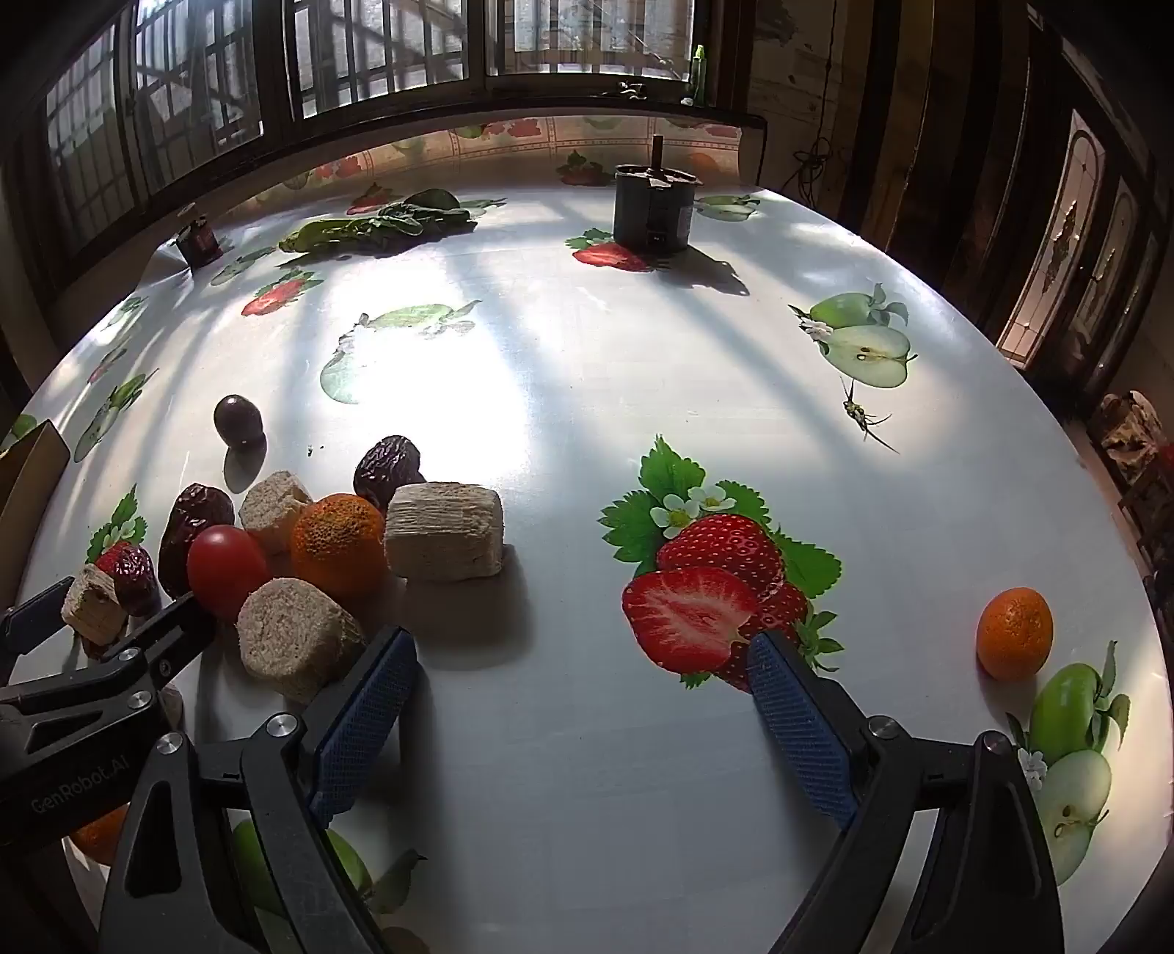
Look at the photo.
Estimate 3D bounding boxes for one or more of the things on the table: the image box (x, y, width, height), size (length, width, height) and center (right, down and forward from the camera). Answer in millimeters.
1. beige cylindrical chunk: [384, 482, 119, 99]; [32, 21, 26]; [-39, 18, 121] mm

